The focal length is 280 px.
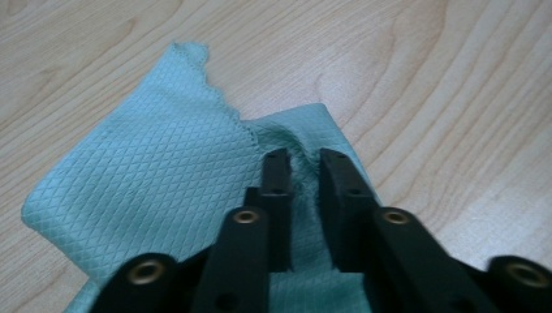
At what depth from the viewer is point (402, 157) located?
122 mm

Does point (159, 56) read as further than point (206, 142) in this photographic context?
Yes

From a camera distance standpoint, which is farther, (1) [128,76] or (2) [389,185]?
(1) [128,76]

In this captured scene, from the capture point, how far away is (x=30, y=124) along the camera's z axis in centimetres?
13.6

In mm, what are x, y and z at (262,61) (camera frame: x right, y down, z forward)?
(-7, -48, 142)

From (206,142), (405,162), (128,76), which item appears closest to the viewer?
(206,142)

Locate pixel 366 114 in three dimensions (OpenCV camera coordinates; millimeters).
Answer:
(41, -20, 130)

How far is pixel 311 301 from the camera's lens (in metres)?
0.088

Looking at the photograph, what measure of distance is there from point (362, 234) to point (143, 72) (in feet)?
0.428

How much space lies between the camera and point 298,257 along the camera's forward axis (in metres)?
0.093

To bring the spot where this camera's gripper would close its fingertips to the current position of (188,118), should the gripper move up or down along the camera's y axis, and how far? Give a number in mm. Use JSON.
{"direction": "up", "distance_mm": 22}

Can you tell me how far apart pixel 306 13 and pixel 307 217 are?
0.113m

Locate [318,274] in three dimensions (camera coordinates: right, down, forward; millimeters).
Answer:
(14, 38, 91)

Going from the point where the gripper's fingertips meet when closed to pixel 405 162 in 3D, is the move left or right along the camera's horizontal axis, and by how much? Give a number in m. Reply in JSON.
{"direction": "right", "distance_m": 0.046}

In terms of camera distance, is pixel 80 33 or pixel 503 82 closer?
pixel 503 82

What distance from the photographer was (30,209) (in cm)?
8.4

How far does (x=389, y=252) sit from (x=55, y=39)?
193 millimetres

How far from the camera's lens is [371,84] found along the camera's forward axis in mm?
135

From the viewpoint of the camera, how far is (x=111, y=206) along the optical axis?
89 millimetres

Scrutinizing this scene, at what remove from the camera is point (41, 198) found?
8.4cm

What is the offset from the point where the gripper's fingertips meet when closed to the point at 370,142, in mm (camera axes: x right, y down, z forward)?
(32, -14, 11)

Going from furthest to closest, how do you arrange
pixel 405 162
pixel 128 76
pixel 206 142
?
pixel 128 76, pixel 405 162, pixel 206 142

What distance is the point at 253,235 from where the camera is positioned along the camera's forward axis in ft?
0.203

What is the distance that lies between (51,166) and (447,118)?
0.181 meters

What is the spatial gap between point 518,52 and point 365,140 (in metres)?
0.092

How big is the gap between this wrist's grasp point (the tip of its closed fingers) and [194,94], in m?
0.056

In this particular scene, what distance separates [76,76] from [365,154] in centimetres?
14.9
